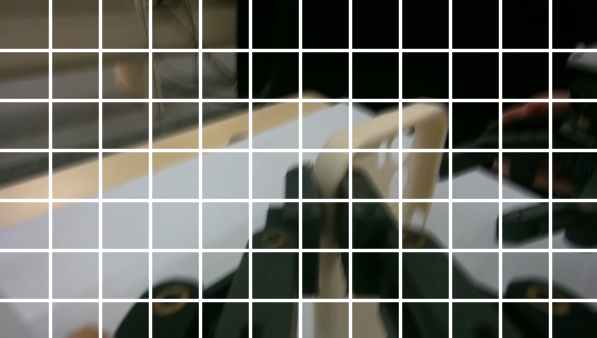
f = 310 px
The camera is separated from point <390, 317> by 6cm.
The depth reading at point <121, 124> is 166cm.
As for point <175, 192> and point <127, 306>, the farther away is point <175, 192>.
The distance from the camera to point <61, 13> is 123cm.
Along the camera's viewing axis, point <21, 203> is 36cm out.
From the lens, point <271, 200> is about 39cm away.
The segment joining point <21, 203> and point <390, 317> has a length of 46cm.
